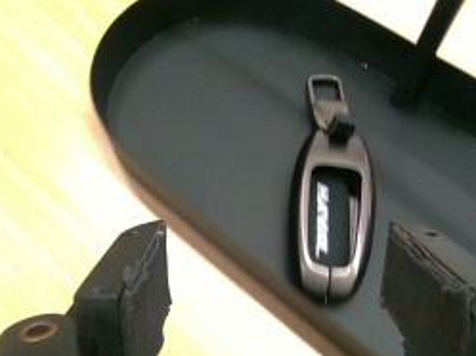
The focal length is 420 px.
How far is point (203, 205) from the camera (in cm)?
21.8
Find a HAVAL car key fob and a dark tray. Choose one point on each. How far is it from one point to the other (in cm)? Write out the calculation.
HAVAL car key fob: pixel (331, 190), depth ≈ 20.6 cm
Dark tray: pixel (205, 62), depth ≈ 26.1 cm
Offset across the image ≈ 10.9 cm
Depth offset = 26.1 - 20.6 = 5.5 cm
Straight-line distance = √(offset across the image² + depth offset²) = √(10.9² + 5.5²) = 12.2 cm
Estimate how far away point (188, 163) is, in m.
0.229
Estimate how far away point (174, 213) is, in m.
0.217
